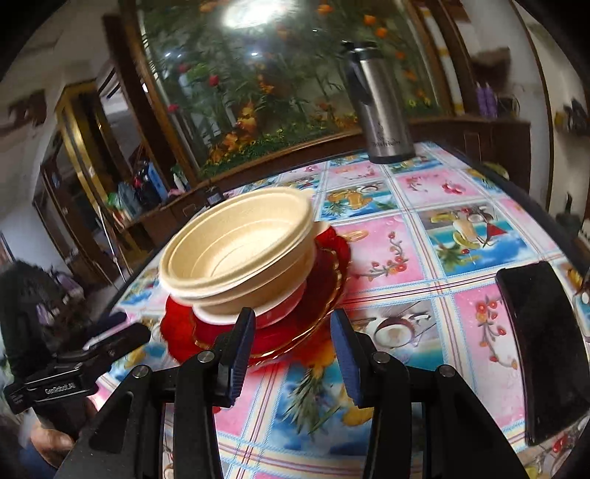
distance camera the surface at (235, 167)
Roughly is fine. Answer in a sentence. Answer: The photo places the surface at (235, 167) at a depth of 1.39 m.
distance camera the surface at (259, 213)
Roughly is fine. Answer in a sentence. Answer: The photo places the surface at (259, 213) at a depth of 0.24 m.
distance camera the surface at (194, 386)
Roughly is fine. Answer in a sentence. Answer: The photo places the surface at (194, 386) at a depth of 0.06 m.
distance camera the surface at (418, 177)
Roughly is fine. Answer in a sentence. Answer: The photo places the surface at (418, 177) at a depth of 0.37 m.
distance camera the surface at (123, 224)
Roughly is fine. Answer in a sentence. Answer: The photo places the surface at (123, 224) at a depth of 1.70 m.
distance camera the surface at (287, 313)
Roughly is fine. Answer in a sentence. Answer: The photo places the surface at (287, 313) at a depth of 0.19 m.
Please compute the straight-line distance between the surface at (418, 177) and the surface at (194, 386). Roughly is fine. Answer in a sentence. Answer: The 3D distance between the surface at (418, 177) and the surface at (194, 386) comes to 0.45 m.
